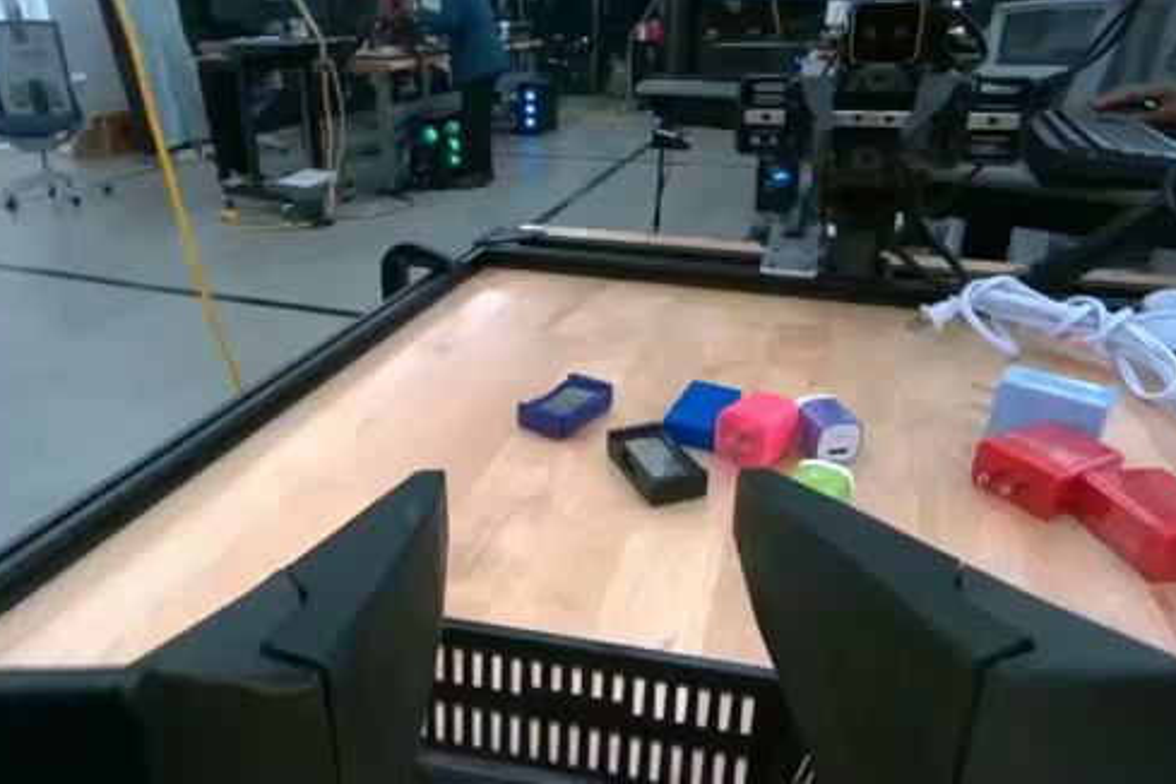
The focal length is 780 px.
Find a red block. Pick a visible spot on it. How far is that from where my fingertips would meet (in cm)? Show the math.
Where the fingertips would meet: at (588, 496), depth ≈ 11.0 cm
Red block: at (758, 422), depth ≈ 44.3 cm
Ahead = object depth - fingertip depth = 44.3 - 11.0 = 33.3 cm
Right of the fingertips ≈ 12.8 cm
Down from the fingertips ≈ 1.6 cm
Straight-line distance = sqrt(ahead^2 + right^2 + down^2) = sqrt(33.3^2 + 12.8^2 + 1.6^2) = 35.7 cm
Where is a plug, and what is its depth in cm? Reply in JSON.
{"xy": [1030, 467], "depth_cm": 40.4}
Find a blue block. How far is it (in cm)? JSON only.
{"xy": [1042, 398], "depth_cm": 43.3}
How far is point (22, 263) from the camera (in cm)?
382.4
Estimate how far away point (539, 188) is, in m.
4.995
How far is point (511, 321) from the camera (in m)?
0.681
